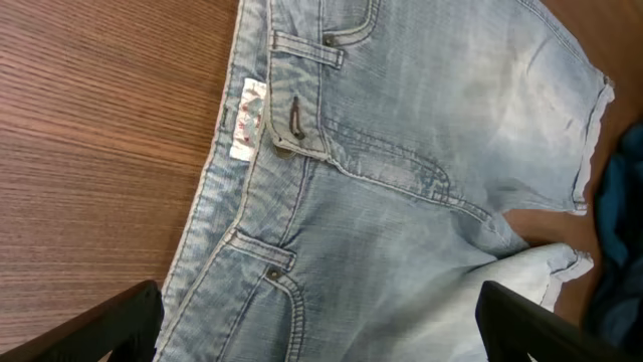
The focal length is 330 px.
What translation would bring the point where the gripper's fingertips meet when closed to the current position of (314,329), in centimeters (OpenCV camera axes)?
(-0.5, 8.3, 16.3)

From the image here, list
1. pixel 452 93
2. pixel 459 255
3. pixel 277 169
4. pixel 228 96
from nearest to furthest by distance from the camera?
pixel 228 96
pixel 277 169
pixel 452 93
pixel 459 255

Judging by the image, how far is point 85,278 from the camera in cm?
17.9

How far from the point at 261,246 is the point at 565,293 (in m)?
0.496

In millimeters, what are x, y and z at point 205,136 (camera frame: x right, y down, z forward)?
(-72, -28, 201)

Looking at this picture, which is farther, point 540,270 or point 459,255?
point 540,270

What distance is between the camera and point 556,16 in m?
0.379

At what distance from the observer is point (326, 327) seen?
26.4 cm

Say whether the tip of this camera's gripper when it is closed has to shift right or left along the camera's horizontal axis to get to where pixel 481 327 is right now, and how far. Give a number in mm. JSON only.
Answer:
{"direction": "right", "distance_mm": 47}

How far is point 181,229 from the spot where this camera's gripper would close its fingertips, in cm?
13.6

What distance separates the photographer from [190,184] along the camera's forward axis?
20.0 centimetres

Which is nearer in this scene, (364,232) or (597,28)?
(364,232)

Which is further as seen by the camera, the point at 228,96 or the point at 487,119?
the point at 487,119

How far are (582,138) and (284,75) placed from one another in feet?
1.467

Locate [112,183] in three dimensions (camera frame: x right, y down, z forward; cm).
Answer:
(-11.7, 0.1, 18.0)

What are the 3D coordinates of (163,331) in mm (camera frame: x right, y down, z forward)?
(-99, 94, 203)

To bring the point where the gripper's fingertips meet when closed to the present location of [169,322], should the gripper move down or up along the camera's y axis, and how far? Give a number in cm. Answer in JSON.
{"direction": "down", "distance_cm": 5.5}

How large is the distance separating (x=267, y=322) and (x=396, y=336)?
0.127 meters

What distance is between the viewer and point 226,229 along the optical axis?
0.215 meters

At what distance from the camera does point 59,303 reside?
17.4cm

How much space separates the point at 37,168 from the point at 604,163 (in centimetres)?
67.0

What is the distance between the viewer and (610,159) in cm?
50.7

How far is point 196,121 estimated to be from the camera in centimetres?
19.8

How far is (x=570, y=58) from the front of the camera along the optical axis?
16.01 inches

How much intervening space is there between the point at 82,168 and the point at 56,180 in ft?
0.042

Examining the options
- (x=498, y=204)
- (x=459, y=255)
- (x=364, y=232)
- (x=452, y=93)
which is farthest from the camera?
(x=498, y=204)

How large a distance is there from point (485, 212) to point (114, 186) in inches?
13.48
